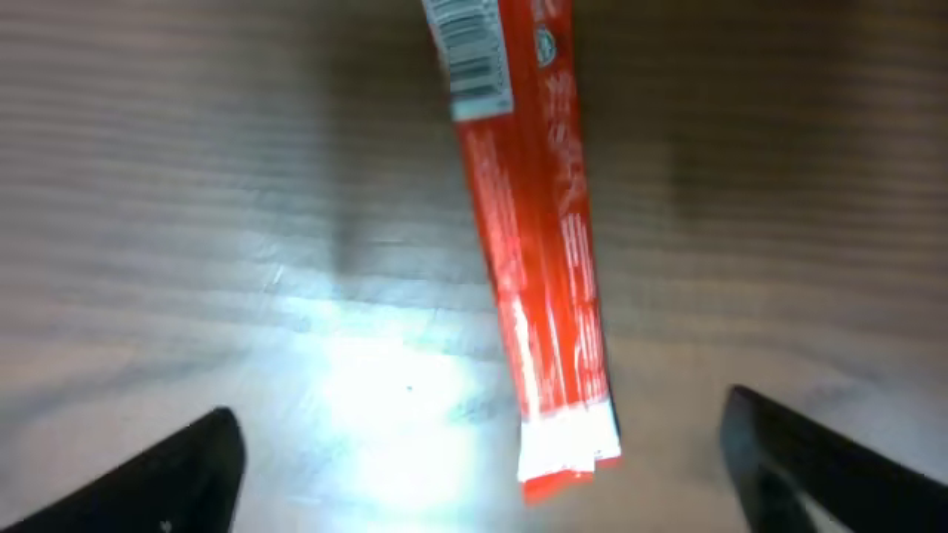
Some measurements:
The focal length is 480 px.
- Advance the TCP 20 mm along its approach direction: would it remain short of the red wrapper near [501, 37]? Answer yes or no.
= Yes.
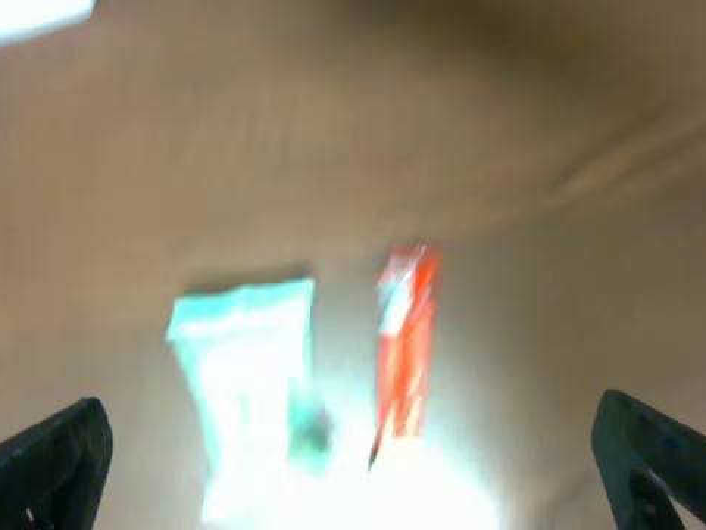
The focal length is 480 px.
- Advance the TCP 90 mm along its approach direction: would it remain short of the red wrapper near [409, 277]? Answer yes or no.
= Yes.
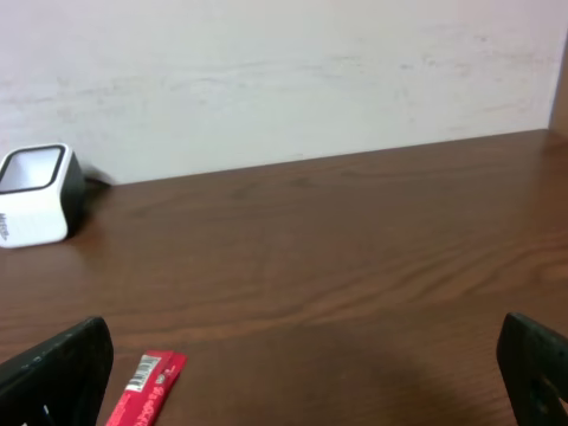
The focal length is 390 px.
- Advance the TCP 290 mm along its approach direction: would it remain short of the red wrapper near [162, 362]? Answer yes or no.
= No.
